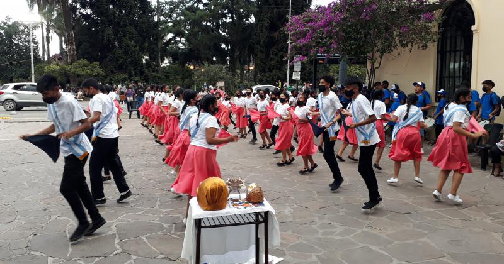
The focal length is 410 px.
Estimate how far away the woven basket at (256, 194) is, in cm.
371.7
